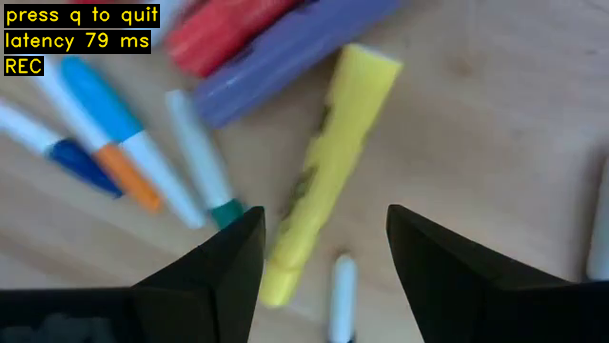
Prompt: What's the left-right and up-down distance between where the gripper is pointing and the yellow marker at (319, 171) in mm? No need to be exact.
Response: 5 mm to the left / 17 mm up

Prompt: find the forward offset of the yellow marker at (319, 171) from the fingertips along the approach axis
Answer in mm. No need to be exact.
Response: 6 mm

